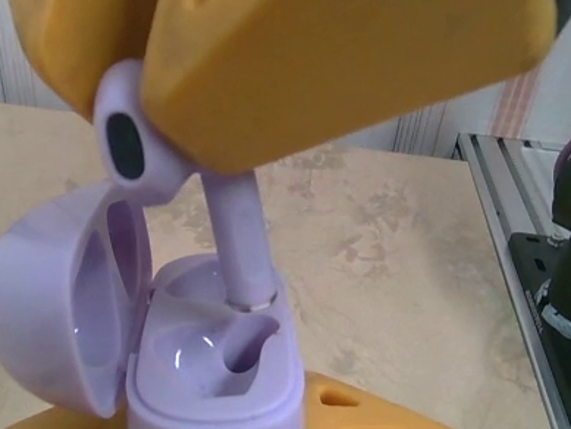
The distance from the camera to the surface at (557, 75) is 66.1 centimetres.
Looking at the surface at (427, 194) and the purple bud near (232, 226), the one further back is the surface at (427, 194).
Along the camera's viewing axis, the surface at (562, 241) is 51.7 centimetres out.
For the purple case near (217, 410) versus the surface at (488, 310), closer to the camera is the purple case near (217, 410).
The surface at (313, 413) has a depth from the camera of 7.4 centimetres.
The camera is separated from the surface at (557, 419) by 37.1 centimetres.
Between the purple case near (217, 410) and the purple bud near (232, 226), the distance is 2.2 centimetres.
